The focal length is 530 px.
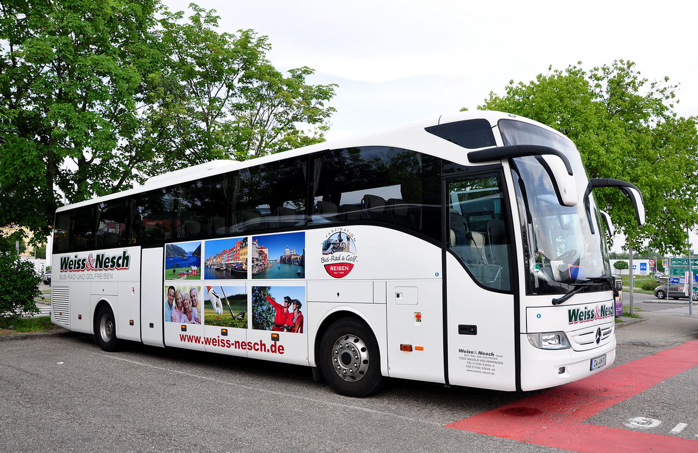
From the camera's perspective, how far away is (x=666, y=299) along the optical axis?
37969mm

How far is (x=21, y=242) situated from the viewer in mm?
22641

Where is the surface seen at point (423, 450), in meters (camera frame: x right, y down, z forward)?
(0.70, 2.11, 4.95)

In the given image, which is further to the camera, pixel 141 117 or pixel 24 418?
pixel 141 117

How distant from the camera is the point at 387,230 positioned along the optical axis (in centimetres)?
680

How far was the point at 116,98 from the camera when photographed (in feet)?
46.1

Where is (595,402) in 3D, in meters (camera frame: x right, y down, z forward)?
(3.19, 2.27, 6.80)

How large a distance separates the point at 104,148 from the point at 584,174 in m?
11.4

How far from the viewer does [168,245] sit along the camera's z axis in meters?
10.4

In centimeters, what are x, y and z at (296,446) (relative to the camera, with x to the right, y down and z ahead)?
(-50, 211, 504)

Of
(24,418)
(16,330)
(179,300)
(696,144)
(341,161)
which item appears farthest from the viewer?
(696,144)

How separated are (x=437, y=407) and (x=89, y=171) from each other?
12833 millimetres

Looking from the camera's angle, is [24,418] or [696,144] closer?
[24,418]

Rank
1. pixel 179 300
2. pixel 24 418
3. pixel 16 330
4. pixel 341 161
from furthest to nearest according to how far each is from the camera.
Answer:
pixel 16 330
pixel 179 300
pixel 341 161
pixel 24 418

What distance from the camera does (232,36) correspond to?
67.2 ft

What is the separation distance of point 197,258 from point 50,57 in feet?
23.5

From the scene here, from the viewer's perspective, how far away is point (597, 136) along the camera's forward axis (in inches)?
640

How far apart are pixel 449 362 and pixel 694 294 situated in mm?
30771

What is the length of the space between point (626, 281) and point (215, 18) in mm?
63159

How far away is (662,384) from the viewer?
26.4ft

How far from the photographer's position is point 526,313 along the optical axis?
561 centimetres

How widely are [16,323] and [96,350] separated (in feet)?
14.9

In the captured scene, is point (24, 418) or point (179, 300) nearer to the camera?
point (24, 418)
